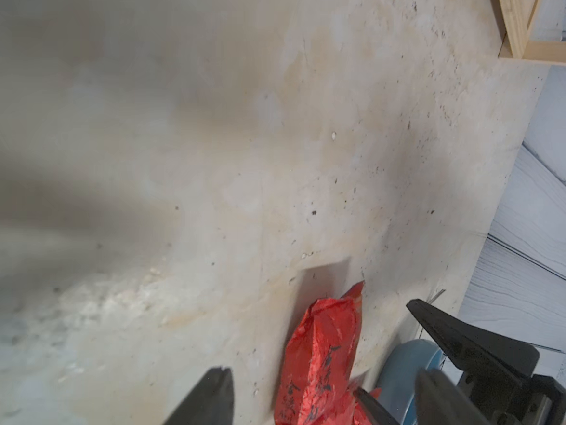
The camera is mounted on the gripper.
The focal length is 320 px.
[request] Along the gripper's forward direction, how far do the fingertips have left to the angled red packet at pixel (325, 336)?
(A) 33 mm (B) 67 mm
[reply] (B)
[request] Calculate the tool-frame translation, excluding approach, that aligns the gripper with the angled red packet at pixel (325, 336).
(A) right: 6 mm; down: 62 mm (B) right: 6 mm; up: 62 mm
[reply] (A)
